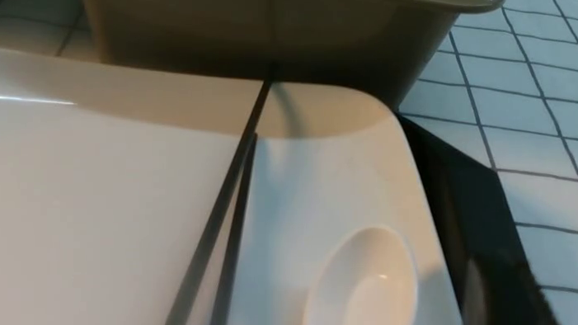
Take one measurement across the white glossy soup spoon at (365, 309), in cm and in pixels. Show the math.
Physical size ≈ 4.2 cm
Edges: (305, 309), (415, 309)
Size in pixels = 415 − 305 = 110 px
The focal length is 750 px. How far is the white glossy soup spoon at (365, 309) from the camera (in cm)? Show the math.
Depth = focal length × physical size ÷ size in pixels = 750 × 4.2 ÷ 110 = 28.6 cm
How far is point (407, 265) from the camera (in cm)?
30.1
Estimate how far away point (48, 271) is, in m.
0.284
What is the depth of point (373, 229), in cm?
31.3
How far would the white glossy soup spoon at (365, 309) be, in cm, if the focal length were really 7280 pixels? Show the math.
Depth = focal length × physical size ÷ size in pixels = 7280 × 4.2 ÷ 110 = 278.0 cm
